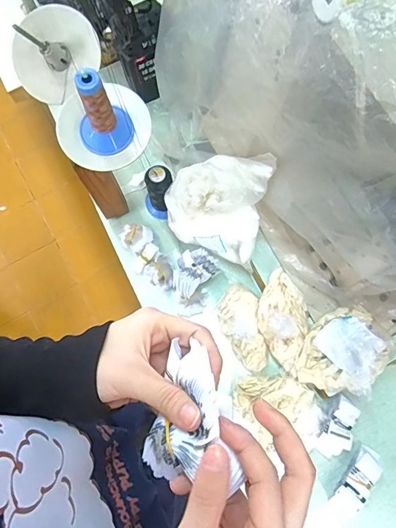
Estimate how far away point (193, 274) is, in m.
0.669
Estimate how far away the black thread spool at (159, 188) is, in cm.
70.1
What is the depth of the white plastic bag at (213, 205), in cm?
65.3
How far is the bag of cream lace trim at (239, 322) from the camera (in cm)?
66.1
